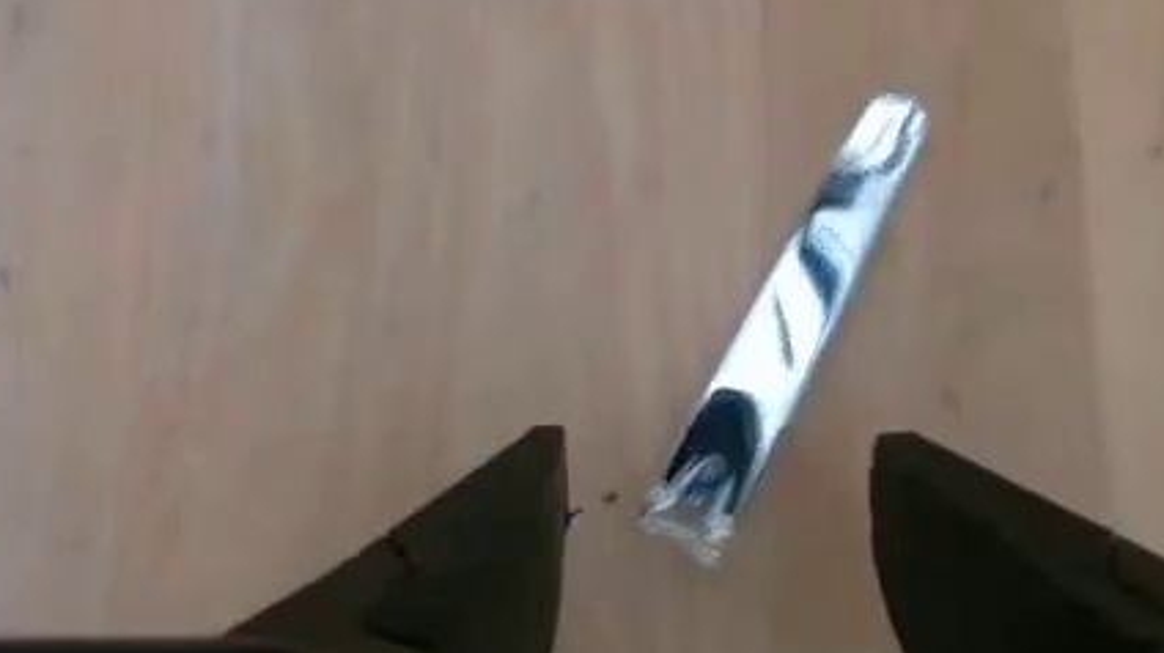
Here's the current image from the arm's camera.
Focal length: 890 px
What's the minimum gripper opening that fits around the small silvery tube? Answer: About 1.2 centimetres.
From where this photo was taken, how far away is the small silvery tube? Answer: The small silvery tube sits about 13.2 centimetres away.
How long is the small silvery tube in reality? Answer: Around 7.8 centimetres, longest side.
